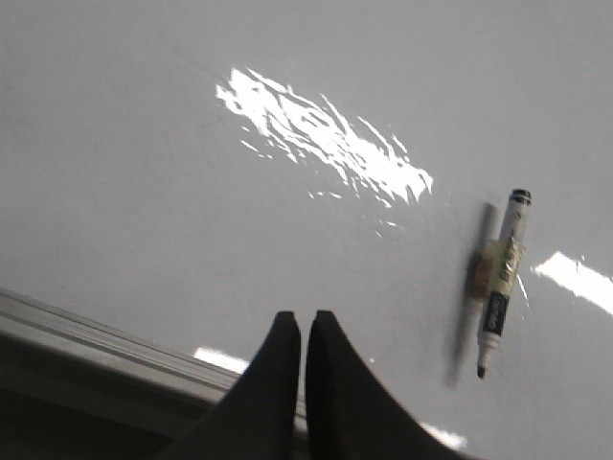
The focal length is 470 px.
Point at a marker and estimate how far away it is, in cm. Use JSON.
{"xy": [508, 251], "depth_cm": 32.4}
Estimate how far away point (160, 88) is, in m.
0.26
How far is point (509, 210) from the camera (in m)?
0.34
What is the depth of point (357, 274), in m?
0.30
